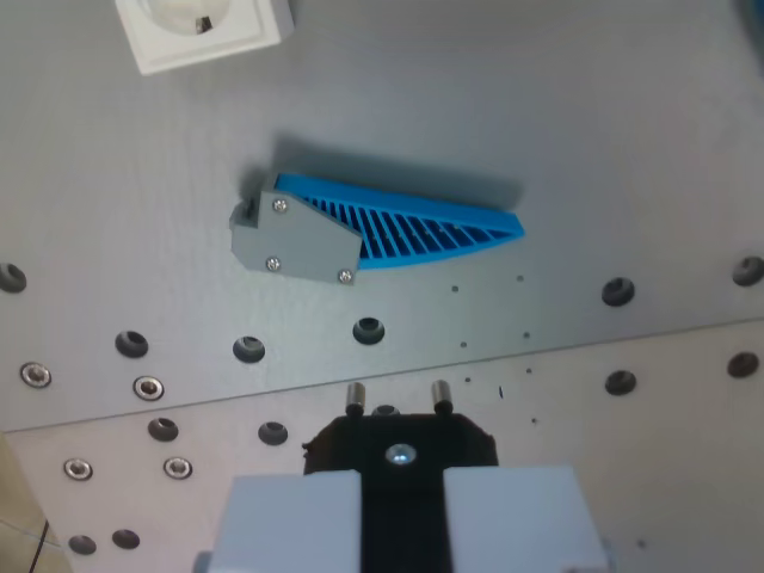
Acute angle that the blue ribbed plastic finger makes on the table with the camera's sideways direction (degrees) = 10
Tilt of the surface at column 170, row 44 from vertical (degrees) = 83
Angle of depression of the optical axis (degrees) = 63
